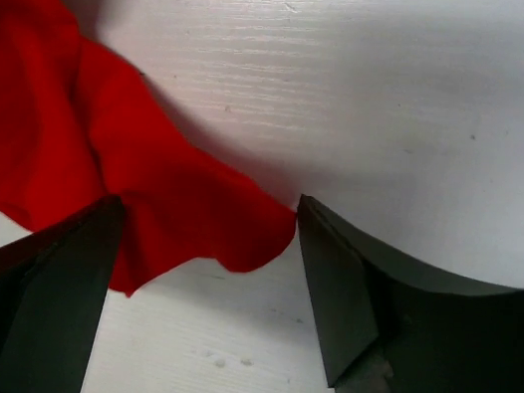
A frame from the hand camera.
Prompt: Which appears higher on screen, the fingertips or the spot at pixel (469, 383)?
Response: the fingertips

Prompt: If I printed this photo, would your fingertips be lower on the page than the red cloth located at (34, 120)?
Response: yes

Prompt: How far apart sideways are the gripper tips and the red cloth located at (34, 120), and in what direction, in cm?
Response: left 6.5 centimeters

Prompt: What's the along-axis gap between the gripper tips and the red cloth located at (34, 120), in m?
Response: 0.021 meters

